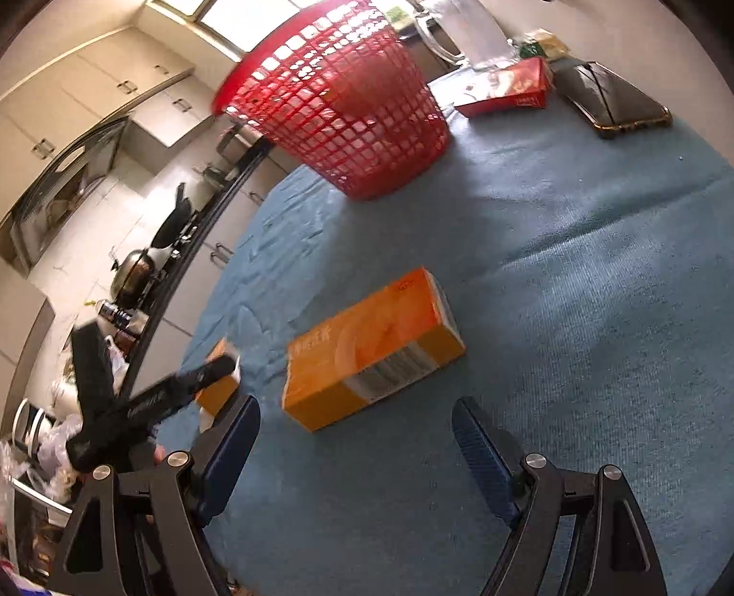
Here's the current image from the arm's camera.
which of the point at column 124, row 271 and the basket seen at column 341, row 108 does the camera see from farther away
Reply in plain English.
Between the point at column 124, row 271 and the basket seen at column 341, row 108, the greater distance from the camera belongs to the point at column 124, row 271.

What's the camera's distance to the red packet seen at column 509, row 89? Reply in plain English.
The red packet seen at column 509, row 89 appears at a camera distance of 21.6 cm.

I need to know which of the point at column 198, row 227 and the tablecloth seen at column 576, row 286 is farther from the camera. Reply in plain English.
Checking the point at column 198, row 227 against the tablecloth seen at column 576, row 286, the farther from the camera turns out to be the point at column 198, row 227.

